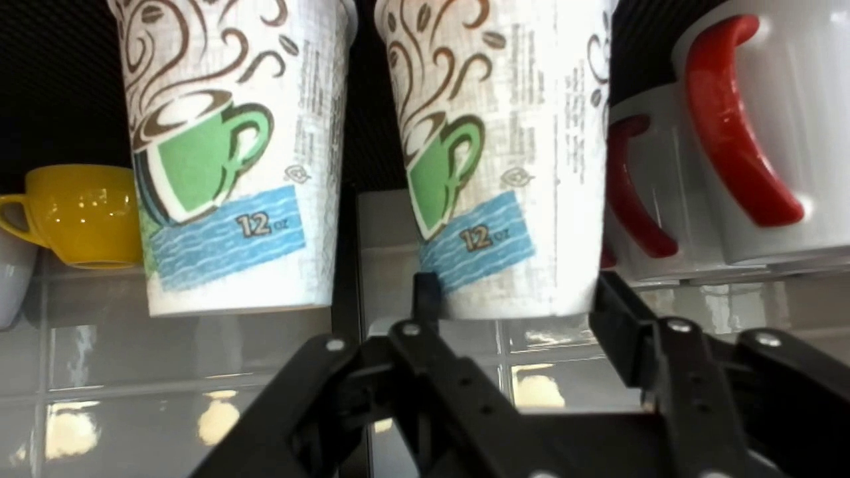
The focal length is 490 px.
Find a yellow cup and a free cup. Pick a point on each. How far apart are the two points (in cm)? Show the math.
Yellow cup: pixel (86, 216), depth: about 33.1 cm
Free cup: pixel (238, 159), depth: about 14.4 cm
Offset in the image plane: about 17.5 cm
Depth offset = 33.1 - 14.4 = 18.7 cm
Total distance = sqrt(offset in the image plane^2 + depth offset^2) = sqrt(17.5^2 + 18.7^2) = 25.6 cm
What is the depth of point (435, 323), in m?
0.135
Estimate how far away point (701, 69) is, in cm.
17.7
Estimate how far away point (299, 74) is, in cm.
15.0
